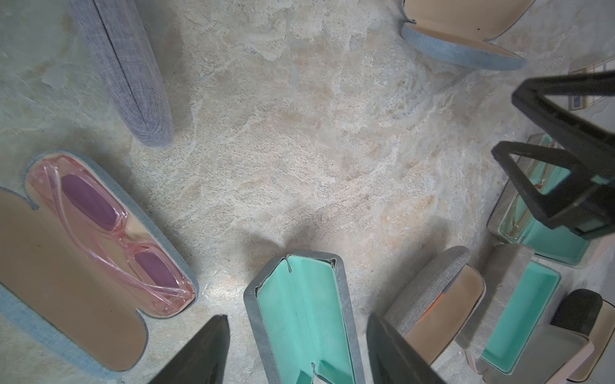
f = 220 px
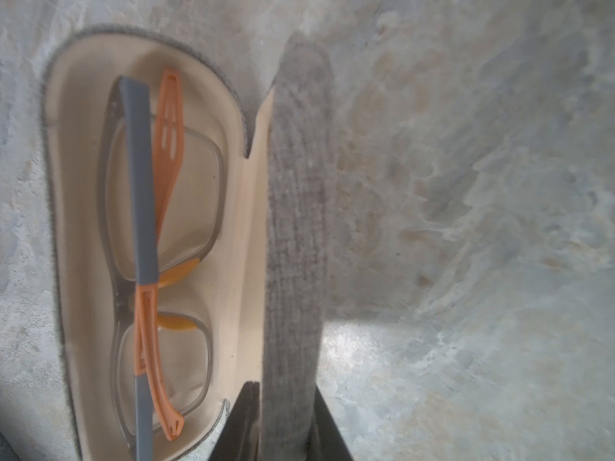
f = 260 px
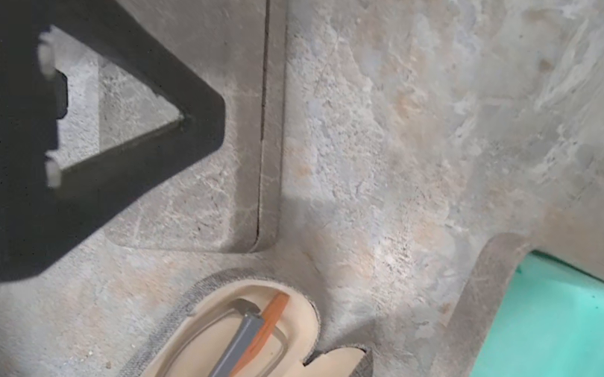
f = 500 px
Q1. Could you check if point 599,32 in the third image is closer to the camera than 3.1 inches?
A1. no

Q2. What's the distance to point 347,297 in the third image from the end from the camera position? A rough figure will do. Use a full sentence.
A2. Point 347,297 in the third image from the end lies at roughly 8 inches from the camera.

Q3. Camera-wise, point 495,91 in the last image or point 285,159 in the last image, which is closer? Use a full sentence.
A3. When point 495,91 in the last image and point 285,159 in the last image are compared by distance to the camera, the closer is point 495,91 in the last image.

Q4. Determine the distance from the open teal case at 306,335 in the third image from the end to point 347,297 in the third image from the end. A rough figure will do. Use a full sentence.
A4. The distance from the open teal case at 306,335 in the third image from the end to point 347,297 in the third image from the end is 3 inches.

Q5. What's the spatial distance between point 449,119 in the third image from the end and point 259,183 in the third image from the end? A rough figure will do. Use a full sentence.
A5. The actual distance between point 449,119 in the third image from the end and point 259,183 in the third image from the end is close to 10 inches.

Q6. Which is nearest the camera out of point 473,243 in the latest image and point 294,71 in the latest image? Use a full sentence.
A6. Comparing point 473,243 in the latest image with point 294,71 in the latest image, the nearer to the camera is point 473,243 in the latest image.

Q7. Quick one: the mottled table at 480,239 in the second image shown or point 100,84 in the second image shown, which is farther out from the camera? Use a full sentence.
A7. Between the mottled table at 480,239 in the second image shown and point 100,84 in the second image shown, the one that lies farther from the camera is the mottled table at 480,239 in the second image shown.

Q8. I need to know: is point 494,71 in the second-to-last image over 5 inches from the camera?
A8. no

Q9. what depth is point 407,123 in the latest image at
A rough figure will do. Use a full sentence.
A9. From where the picture was taken, point 407,123 in the latest image is about 8 inches away.

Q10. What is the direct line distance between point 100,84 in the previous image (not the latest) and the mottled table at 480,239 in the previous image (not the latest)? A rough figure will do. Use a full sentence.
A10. The distance from point 100,84 in the previous image (not the latest) to the mottled table at 480,239 in the previous image (not the latest) is 5 inches.

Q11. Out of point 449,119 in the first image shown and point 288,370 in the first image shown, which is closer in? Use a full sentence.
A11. Looking at point 449,119 in the first image shown and point 288,370 in the first image shown, the camera sits closer to point 288,370 in the first image shown.

